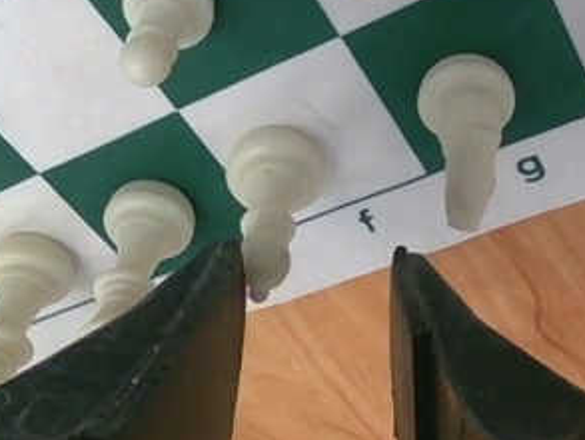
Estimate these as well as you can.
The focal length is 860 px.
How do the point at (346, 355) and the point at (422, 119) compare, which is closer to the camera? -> the point at (422, 119)
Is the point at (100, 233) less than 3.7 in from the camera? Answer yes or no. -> no
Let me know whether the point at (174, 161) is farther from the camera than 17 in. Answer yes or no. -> no
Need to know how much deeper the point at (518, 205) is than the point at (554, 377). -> 4 in
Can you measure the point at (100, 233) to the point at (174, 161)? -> 1 in
